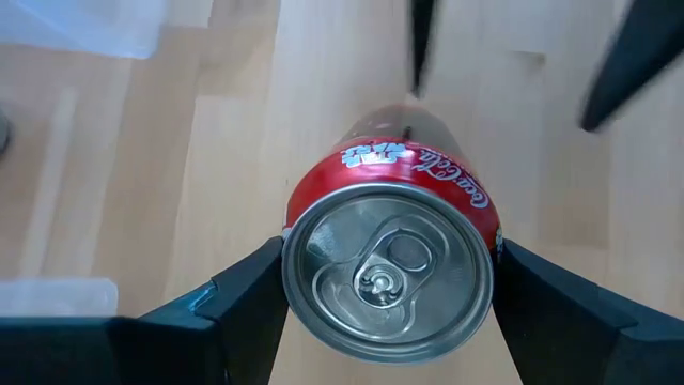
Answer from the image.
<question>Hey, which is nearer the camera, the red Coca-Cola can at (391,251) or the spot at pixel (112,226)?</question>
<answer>red Coca-Cola can at (391,251)</answer>
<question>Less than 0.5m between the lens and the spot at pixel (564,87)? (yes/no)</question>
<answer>Yes</answer>
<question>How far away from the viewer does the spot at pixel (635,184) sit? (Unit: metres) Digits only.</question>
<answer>0.230</answer>
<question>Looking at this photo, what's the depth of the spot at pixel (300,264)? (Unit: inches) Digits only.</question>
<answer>3.7</answer>
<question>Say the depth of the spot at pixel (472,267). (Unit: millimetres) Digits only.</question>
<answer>90</answer>
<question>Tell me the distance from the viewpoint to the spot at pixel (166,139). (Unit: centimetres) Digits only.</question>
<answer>23.0</answer>
